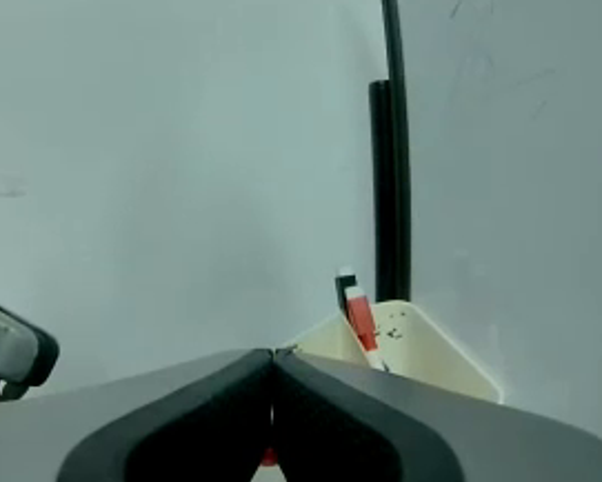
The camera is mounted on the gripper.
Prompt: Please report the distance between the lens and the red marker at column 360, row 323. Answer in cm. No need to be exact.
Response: Looks like 21 cm.

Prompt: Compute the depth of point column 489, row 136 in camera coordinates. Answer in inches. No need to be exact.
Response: Around 5 in.

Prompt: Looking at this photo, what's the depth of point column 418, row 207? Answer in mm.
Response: It's about 222 mm away.

